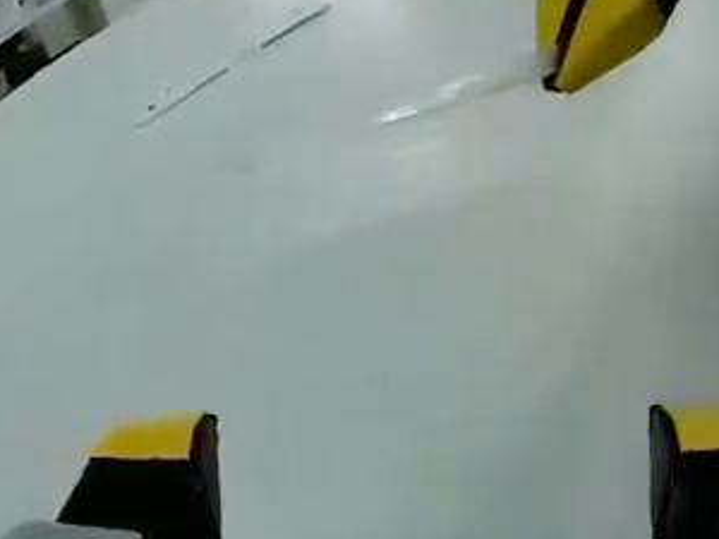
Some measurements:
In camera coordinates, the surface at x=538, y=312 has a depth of 25 centimeters.
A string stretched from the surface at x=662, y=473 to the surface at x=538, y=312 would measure 17 centimeters.
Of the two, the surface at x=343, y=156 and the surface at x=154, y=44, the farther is the surface at x=154, y=44.
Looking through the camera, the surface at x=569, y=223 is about 28 centimeters away.
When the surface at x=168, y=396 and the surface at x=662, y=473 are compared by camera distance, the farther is the surface at x=168, y=396.
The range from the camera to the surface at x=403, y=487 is 21 centimeters.
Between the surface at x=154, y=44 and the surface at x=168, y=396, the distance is 68 centimeters.
